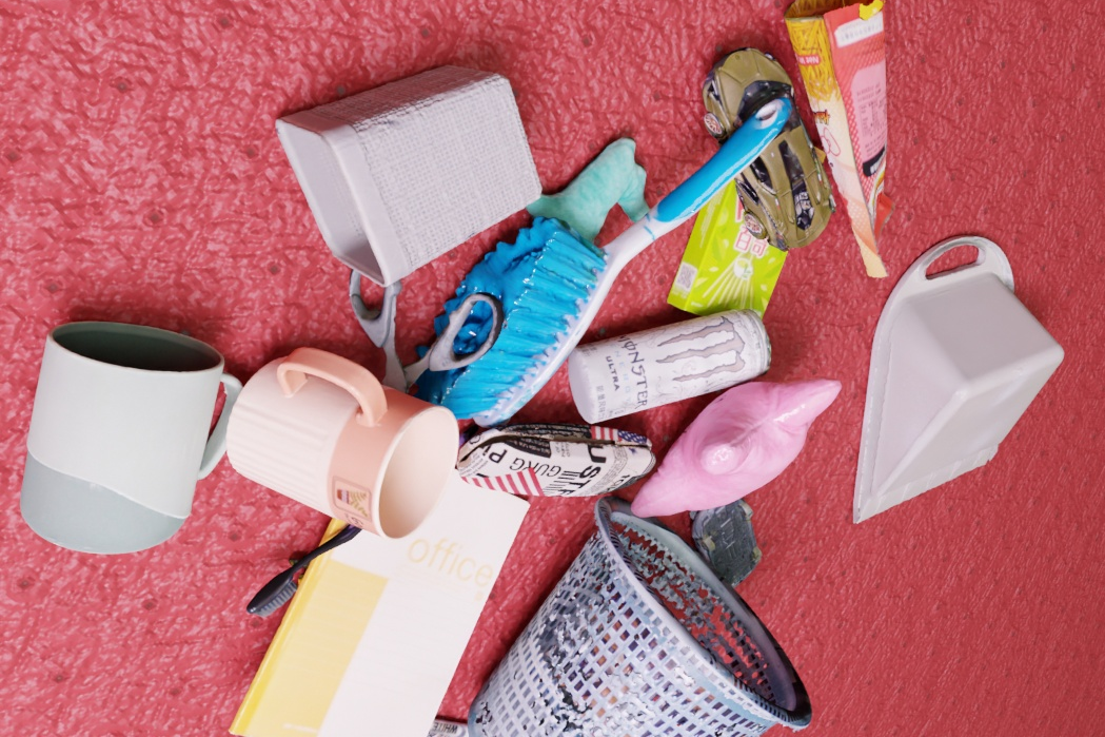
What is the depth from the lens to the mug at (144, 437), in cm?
53.1
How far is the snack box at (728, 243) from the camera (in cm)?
76.5
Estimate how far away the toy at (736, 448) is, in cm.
75.8
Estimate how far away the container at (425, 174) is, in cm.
56.2
